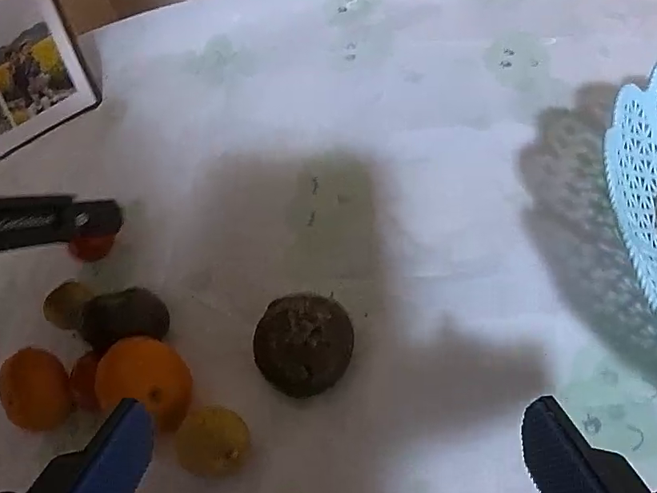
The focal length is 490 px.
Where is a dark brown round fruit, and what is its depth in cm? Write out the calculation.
Position in the image: (305, 338)
Opposite edges: (286, 395), (319, 295)
Size in the image = √((319 − 286)² + (395 − 295)²) = 105 px
Actual size ≈ 4.0 cm
Distance from the camera = focal length × actual size ÷ size in the image = 490 × 4.0 ÷ 105 = 18.7 cm
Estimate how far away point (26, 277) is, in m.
0.264
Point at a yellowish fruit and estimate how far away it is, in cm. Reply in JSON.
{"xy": [211, 443], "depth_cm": 16.3}
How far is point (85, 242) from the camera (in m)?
0.236
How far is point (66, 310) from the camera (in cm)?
21.8
